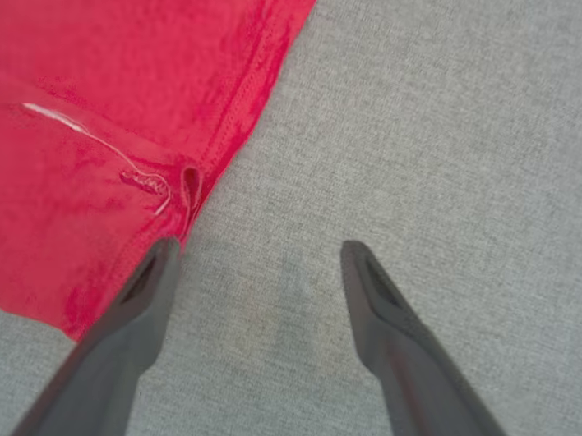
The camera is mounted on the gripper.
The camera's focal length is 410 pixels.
How far is the hem at (x=252, y=100) located from pixel (x=334, y=51) (inches)? 1.7 inches
The hem at (x=252, y=100): less than 10 inches from camera? Yes
At what distance from the camera does pixel (x=386, y=203) appear (inches)? 7.1 inches
Compute the norm of the vector from pixel (x=386, y=203) to pixel (x=281, y=143). Give it in inches. 2.0 inches
Give me the range from the camera to pixel (x=281, y=143). Give it in inches. 6.8 inches
How far back from the lens is pixel (x=173, y=75) (inches)? 6.5 inches
Checking: how far is pixel (x=247, y=215) from my camera right now (inches)? 6.7 inches
